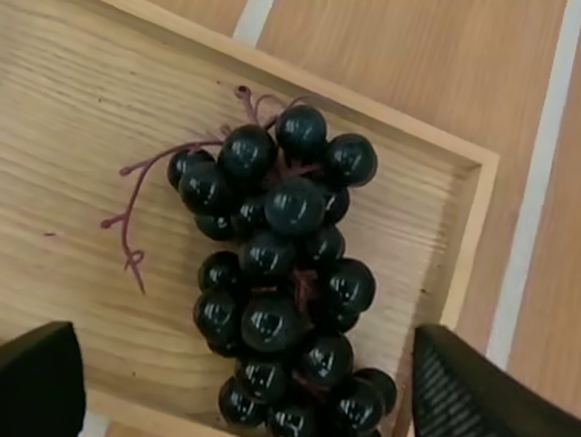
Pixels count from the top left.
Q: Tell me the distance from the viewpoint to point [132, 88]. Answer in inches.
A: 10.2
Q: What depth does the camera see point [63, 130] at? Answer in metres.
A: 0.252
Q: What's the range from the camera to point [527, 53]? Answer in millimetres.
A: 312
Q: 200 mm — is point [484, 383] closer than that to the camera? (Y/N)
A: Y
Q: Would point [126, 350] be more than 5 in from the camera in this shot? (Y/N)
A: Y
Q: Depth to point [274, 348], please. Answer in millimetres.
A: 210
